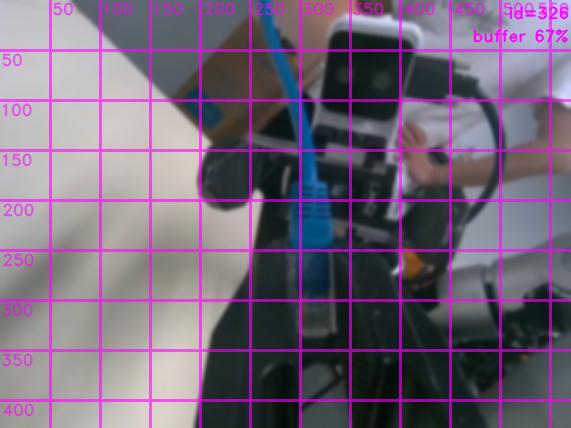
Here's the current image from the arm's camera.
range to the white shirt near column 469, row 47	79.6 cm
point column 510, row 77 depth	80.8 cm
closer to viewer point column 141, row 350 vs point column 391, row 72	point column 391, row 72
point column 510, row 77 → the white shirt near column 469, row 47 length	11.4 cm
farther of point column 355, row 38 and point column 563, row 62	point column 563, row 62
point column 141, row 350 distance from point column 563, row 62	95.9 cm
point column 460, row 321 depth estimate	30.7 cm
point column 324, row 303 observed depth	9.2 cm
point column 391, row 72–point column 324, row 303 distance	12.1 cm
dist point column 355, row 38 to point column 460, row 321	24.8 cm
